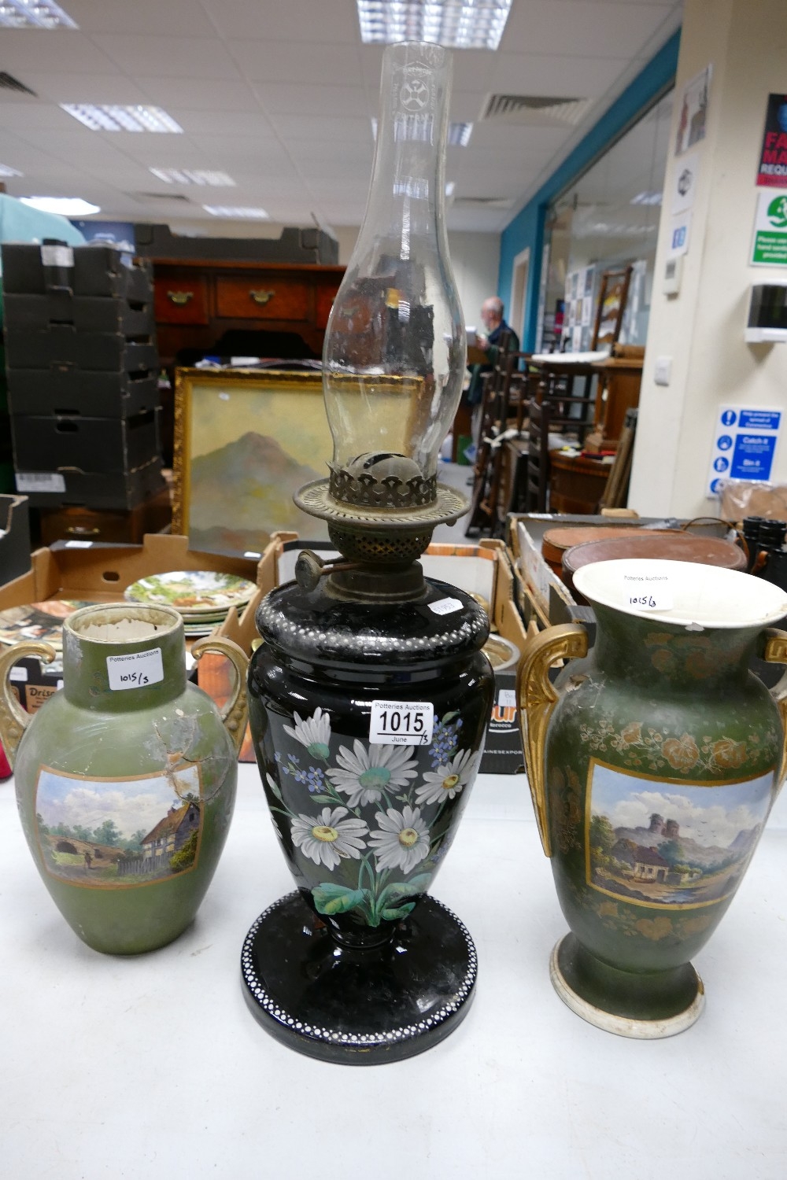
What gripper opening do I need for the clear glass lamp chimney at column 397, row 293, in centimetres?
Roughly 8 centimetres.
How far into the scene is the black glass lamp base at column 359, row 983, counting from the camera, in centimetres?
That's 72 centimetres.
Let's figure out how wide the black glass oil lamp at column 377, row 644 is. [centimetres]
Looks like 15 centimetres.
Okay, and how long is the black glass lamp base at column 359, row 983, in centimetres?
16 centimetres, roughly.
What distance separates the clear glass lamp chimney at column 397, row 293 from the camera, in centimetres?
Around 69 centimetres.
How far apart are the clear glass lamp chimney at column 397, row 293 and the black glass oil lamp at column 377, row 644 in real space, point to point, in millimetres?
236 millimetres or so.
